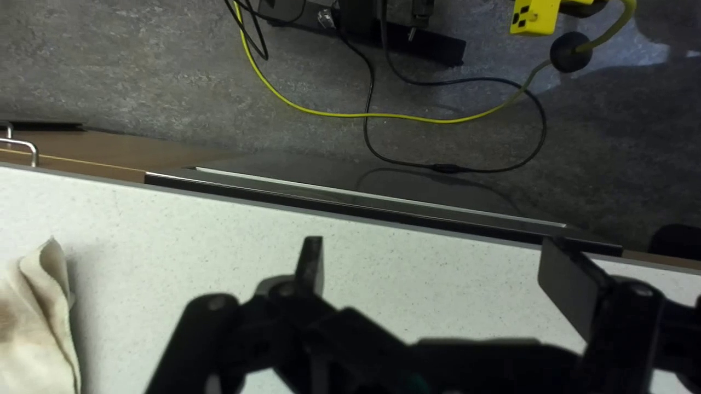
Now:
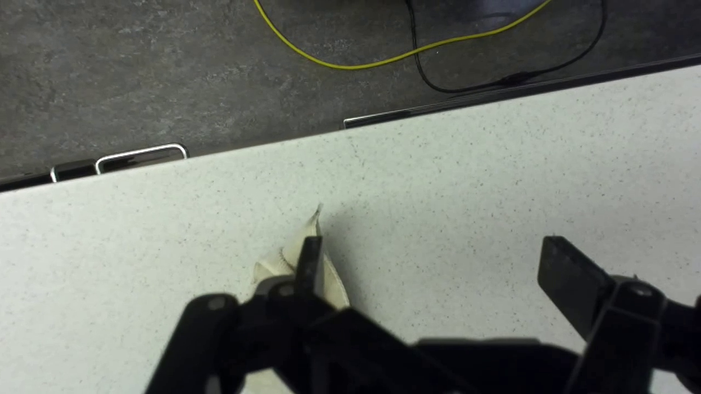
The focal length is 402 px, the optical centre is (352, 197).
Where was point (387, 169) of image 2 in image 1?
[130, 221]
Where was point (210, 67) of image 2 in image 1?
[184, 68]
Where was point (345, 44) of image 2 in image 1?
[306, 87]
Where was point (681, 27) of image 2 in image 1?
[608, 173]
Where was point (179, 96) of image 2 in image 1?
[149, 84]
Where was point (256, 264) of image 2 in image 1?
[4, 258]
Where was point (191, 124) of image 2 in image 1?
[152, 111]
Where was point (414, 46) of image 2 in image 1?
[366, 110]
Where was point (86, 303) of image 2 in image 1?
out of view
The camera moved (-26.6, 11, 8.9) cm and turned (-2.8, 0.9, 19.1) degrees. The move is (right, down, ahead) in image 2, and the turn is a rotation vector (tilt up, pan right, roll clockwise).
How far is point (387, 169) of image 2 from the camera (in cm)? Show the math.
Match in image 1: (130, 221)
Lens distortion: small
Without the rotation = (130, 221) rotated by (2.8, -0.9, -19.1) degrees = (140, 274)
Parallax in x = 140 - 387 = -247 px
Pixels from centre = 140 - 352 = -212 px
Depth = (focal length · move right - pixels from centre · move ahead) / parallax = (402 · (-26.6) - (-212) · 8.9) / (-247) = (-10693.2 - (-1886.8)) / (-247) = -8806.4 / (-247) = 35.7 cm
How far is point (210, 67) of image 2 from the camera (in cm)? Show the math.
Match in image 1: (184, 68)
Lens distortion: small
Without the rotation = (184, 68) rotated by (2.8, -0.9, -19.1) degrees = (137, 110)
Parallax in x = 137 - 210 = -73 px
Pixels from centre = 137 - 352 = -215 px
Depth = (focal length · move right - pixels from centre · move ahead) / parallax = (402 · (-26.6) - (-215) · 8.9) / (-73) = (-10693.2 - (-1913.5)) / (-73) = -8779.7 / (-73) = 120.3 cm
